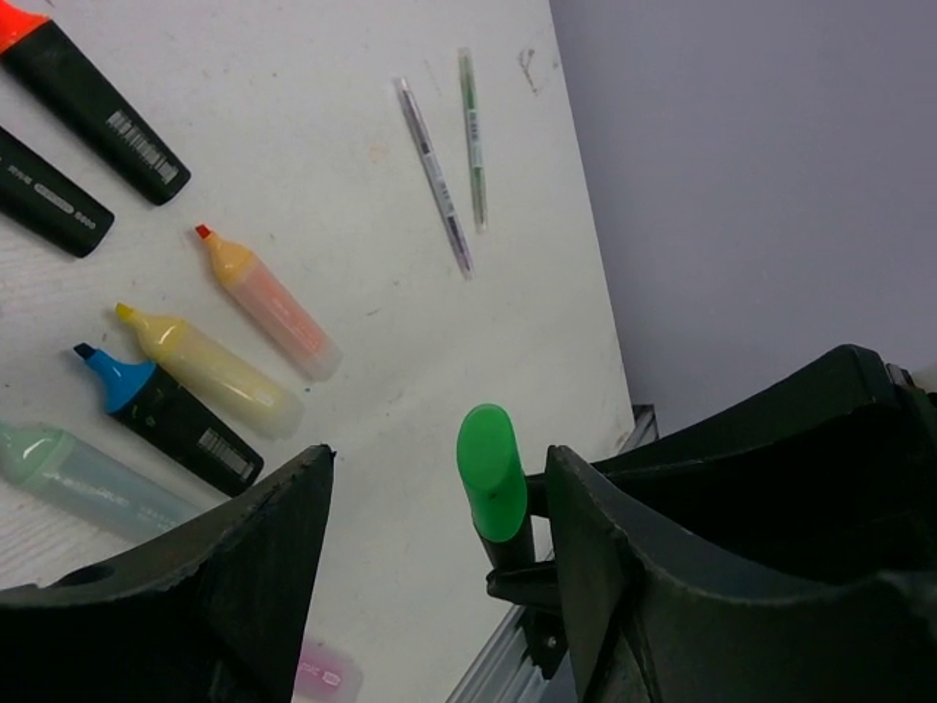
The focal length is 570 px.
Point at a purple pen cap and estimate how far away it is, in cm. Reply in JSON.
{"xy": [330, 677], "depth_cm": 30.6}
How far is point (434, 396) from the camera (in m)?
0.41
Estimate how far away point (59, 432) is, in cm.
21.3
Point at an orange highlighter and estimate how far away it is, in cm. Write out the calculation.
Position in the image: (239, 267)
Edge pixels: (198, 226), (333, 372)
Size in pixels = sqrt((333 - 198)**2 + (372 - 226)**2) = 199 px
Physical size ~ 10.4 cm
Distance from the camera = focal length * physical size / size in pixels = 570 * 10.4 / 199 = 29.8 cm
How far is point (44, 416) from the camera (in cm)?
21.8
